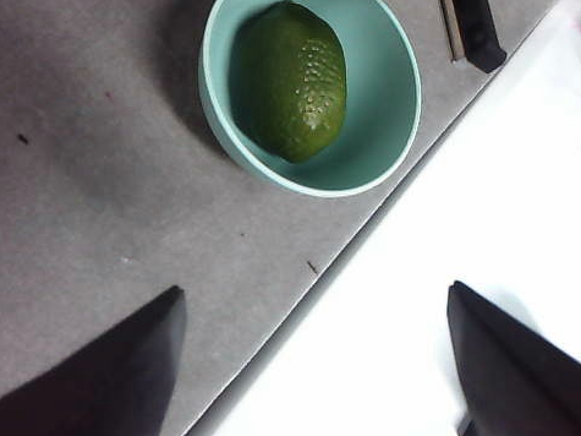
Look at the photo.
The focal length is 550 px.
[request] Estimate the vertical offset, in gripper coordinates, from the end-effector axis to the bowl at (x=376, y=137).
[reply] 2.0 centimeters down
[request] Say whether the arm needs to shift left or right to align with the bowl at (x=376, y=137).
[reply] right
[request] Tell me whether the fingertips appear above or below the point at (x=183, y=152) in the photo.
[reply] below
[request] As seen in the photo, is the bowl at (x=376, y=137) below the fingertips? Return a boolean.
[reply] false
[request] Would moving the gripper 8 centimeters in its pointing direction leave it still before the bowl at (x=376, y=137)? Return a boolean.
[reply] true
